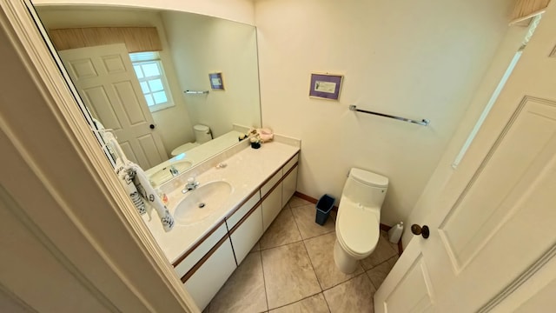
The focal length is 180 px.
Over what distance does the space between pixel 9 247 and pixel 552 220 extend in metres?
1.01

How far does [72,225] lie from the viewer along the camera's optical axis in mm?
333

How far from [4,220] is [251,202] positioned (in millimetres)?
1235

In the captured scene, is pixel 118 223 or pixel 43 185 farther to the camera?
pixel 118 223

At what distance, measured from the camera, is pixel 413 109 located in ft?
4.53

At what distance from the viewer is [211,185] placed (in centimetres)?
152

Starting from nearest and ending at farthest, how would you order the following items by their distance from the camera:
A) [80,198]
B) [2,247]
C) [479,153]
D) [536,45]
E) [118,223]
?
[2,247] < [80,198] < [118,223] < [536,45] < [479,153]

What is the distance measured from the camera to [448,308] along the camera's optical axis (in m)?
0.64

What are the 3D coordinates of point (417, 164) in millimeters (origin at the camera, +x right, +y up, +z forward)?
(1174, -70, 1537)

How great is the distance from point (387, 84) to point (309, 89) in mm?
627

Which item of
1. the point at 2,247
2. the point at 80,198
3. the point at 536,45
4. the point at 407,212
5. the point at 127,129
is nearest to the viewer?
the point at 2,247

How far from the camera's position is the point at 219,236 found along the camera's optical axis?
47.1 inches

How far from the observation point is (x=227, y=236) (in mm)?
1279

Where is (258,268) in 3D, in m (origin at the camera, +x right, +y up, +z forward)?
(-0.17, -0.98, 1.60)

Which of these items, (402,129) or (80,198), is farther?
(402,129)

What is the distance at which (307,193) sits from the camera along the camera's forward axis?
2.30m

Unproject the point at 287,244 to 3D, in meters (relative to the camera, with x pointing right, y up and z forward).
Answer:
(0.10, -0.87, 1.80)

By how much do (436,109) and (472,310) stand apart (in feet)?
4.05

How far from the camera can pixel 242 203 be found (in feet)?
4.40

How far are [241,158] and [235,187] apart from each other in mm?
461

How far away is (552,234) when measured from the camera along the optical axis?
1.30 feet

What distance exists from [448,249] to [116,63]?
181cm

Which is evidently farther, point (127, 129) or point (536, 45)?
point (127, 129)
